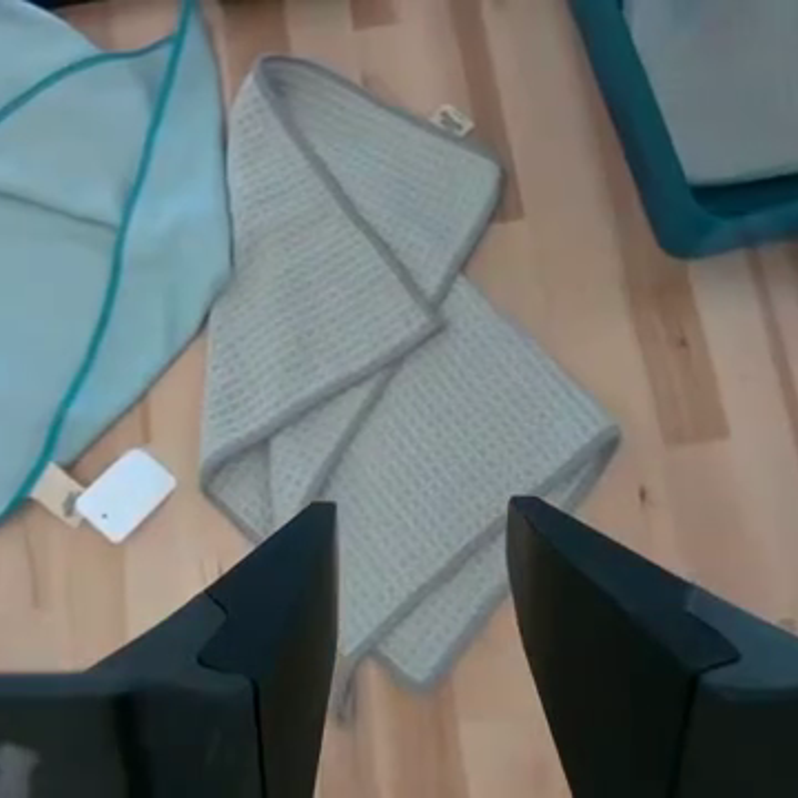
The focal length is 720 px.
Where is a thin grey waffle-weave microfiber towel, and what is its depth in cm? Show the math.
Pixel: (393, 408)
Edge pixels: (385, 660), (438, 131)
Apparent size = √((438 - 385)² + (660 - 131)²) = 532 px
True size ≈ 32.5 cm
Distance from the camera = focal length · true size / apparent size = 720 · 32.5 / 532 = 44.0 cm
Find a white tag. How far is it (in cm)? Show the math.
Pixel: (131, 488)
Edge pixels: (94, 525), (157, 463)
Apparent size = √((157 - 94)² + (525 - 463)²) = 88 px
True size ≈ 4.9 cm
Distance from the camera = focal length · true size / apparent size = 720 · 4.9 / 88 = 40.1 cm
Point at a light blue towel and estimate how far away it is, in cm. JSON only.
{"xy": [43, 140], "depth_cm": 47.2}
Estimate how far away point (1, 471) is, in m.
0.42
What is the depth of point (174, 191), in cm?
45.9
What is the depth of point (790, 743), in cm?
4.7
